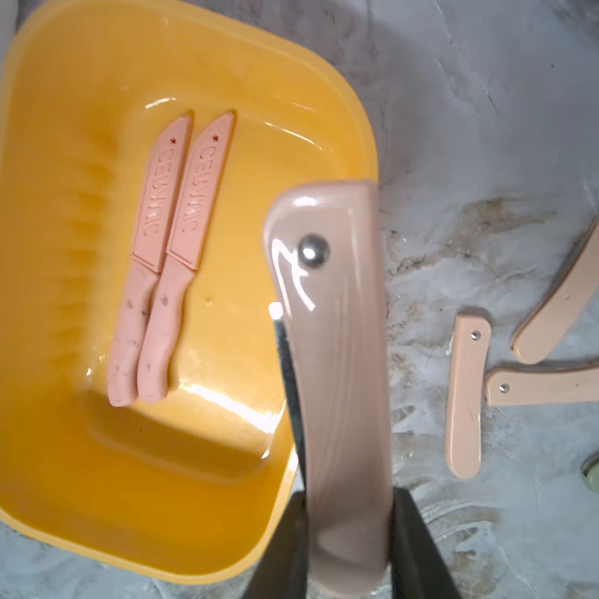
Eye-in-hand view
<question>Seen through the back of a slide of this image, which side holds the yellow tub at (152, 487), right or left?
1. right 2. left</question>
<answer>1</answer>
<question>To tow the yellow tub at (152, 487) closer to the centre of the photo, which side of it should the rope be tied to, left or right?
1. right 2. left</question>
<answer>1</answer>
